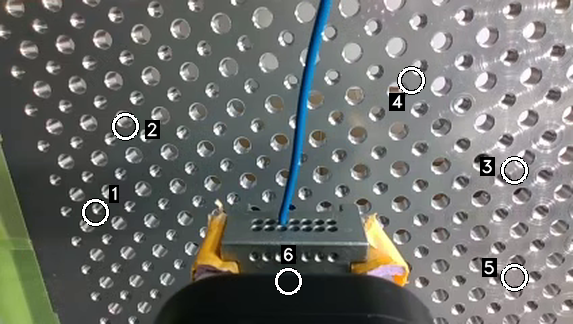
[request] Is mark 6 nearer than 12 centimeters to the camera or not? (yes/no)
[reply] yes
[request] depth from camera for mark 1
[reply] ~23.7 centimeters
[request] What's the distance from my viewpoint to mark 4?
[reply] ~19.3 centimeters
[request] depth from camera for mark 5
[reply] ~22.7 centimeters
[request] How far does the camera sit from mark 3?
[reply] ~20.5 centimeters
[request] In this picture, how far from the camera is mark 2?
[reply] ~21.6 centimeters
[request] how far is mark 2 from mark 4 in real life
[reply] ~14.8 centimeters
